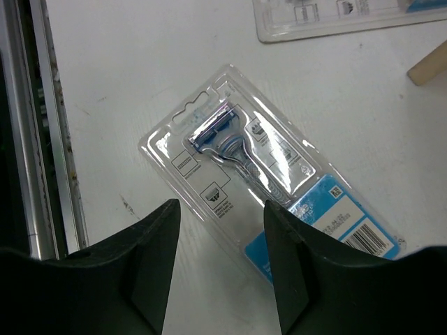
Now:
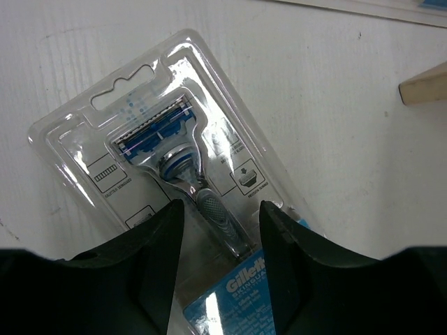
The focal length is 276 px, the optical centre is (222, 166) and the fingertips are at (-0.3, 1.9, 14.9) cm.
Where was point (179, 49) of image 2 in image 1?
[222, 76]
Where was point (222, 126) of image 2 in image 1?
[260, 122]
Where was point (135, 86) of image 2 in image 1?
[198, 106]
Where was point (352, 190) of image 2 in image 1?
[386, 161]
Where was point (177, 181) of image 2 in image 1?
[230, 159]
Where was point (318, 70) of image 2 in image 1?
[331, 77]
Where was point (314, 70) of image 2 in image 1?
[328, 77]
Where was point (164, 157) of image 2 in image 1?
[220, 144]
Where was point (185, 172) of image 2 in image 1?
[235, 152]
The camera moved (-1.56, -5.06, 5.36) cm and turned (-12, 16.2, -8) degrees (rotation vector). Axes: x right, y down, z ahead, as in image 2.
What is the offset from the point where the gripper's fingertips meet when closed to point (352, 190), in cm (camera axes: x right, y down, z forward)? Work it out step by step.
Same point in image 1: (386, 161)
Lens distortion: small
With the camera's turn undone = (386, 161) rotated by (12, -16.2, 8) degrees = (298, 122)
Disparity in y = 122 - 190 = -68 px
Pixels from centre = 122 - 166 = -44 px
Depth = (focal length · move down - pixels from centre · move ahead) / disparity = (276 · (-5.06) - (-44) · 5.36) / (-68) = (-1396.56 - (-235.84)) / (-68) = -1160.72 / (-68) = 17.1 cm
Right of the camera = (x - centre x) · depth / focal length = (352 - 222) · 17.1 / 276 = 8.1 cm
Down from the camera = (y - centre y) · depth / focal length = (190 - 166) · 17.1 / 276 = 1.5 cm
From the fingertips = (right, down, depth) - fingertips = (8.1, 1.5, 17.1) - (-0.3, 1.9, 14.9) = (8.4, -0.4, 2.2) cm
If I closed now, would that point be between the fingertips? no
